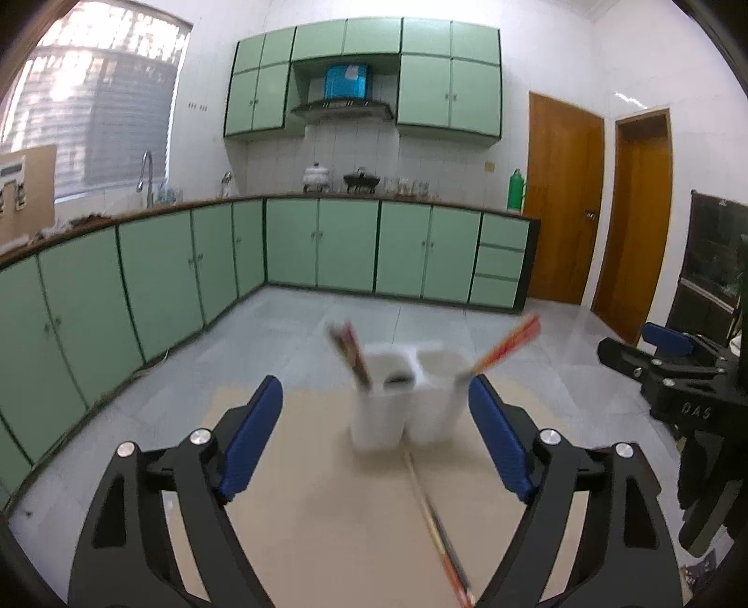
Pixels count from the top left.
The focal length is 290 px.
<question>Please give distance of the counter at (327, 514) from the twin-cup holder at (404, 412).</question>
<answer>About 15.0 cm, straight-line.</answer>
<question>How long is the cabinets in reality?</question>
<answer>It measures roughly 69.9 cm.</answer>
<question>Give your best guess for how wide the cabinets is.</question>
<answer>Just about 44.4 cm.</answer>
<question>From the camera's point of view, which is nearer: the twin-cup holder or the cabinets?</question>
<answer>Closer: the twin-cup holder</answer>
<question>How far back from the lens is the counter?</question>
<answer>Depth: 25.0 cm.</answer>
